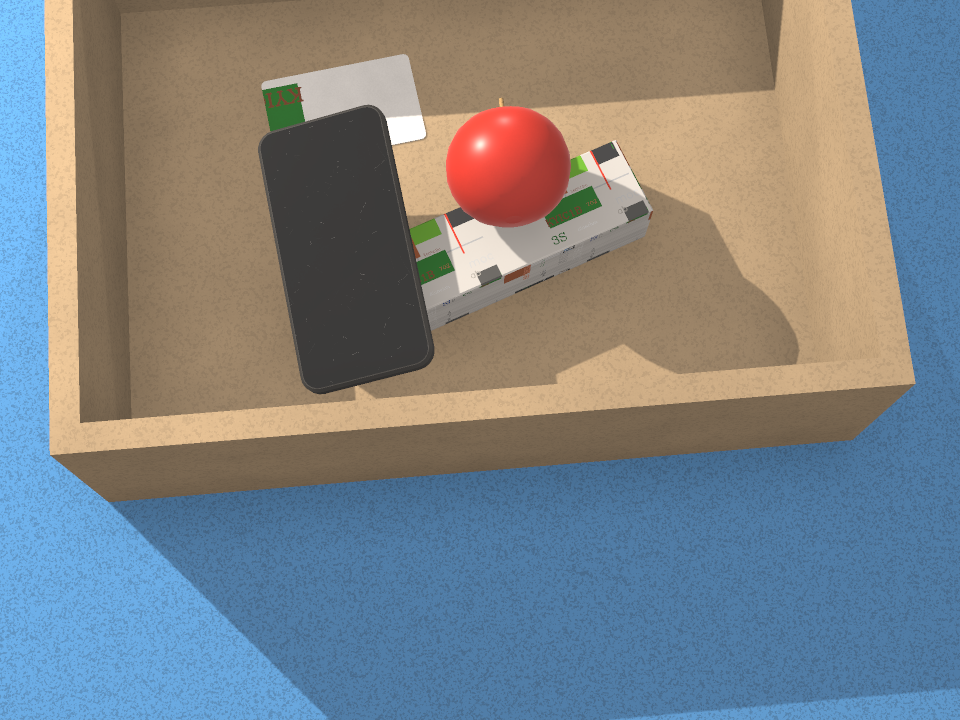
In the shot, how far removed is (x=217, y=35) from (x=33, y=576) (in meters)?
0.323

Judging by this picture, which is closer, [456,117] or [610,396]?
[610,396]

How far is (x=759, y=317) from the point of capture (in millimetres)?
841

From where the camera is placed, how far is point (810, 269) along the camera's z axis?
0.830m

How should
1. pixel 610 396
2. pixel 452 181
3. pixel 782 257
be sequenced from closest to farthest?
pixel 610 396
pixel 452 181
pixel 782 257

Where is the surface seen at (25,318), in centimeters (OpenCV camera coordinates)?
(-25.0, -2.3, 83.9)

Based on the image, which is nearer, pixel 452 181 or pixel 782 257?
pixel 452 181

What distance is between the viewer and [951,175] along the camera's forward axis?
868 millimetres

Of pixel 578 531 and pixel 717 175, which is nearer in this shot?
pixel 578 531

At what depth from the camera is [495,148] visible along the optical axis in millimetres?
753

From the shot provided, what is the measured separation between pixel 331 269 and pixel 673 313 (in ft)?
0.628

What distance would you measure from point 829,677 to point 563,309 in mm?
240

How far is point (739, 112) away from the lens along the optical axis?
874 millimetres

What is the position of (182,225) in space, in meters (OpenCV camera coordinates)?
(-0.166, -0.075, 0.852)

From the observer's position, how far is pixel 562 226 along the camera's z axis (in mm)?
809

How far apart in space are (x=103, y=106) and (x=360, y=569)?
28.1 centimetres

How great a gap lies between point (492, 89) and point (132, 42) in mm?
209

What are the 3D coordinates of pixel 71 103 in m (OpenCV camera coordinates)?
(-0.199, -0.125, 0.744)

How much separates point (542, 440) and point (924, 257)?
0.257 meters

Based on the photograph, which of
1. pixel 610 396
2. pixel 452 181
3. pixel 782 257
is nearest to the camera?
pixel 610 396

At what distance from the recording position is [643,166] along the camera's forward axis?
864 mm

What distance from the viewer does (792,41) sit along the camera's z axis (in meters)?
0.829

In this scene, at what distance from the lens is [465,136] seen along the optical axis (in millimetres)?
765
